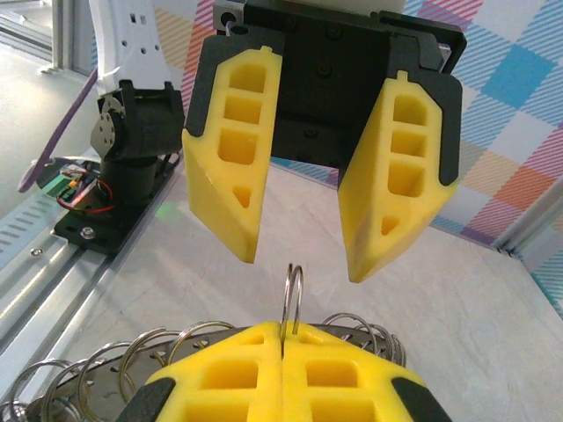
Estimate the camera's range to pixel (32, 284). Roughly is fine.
31 centimetres
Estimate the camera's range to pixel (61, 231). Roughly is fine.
36 centimetres
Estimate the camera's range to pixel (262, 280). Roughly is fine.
42 centimetres
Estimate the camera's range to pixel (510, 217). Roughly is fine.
78 centimetres
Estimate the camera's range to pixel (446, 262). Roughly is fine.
61 centimetres
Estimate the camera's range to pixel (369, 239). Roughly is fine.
10 centimetres
